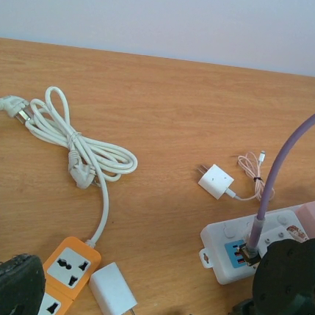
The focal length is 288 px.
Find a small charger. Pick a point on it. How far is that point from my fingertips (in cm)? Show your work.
Where the fingertips would meet: at (177, 272), depth ≈ 9.5 cm
Small charger: at (214, 181), depth ≈ 45.1 cm
Ahead = object depth - fingertip depth = 45.1 - 9.5 = 35.6 cm
Right of the fingertips ≈ 6.1 cm
Down from the fingertips ≈ -1.7 cm
Distance = √(ahead² + right² + down²) = √(35.6² + 6.1² + (-1.7)²) = 36.2 cm
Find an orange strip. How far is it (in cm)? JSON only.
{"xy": [64, 278], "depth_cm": 30.1}
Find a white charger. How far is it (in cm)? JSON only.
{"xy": [115, 294], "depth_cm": 29.2}
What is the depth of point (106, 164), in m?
0.414
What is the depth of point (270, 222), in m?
0.360
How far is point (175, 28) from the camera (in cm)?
59.9
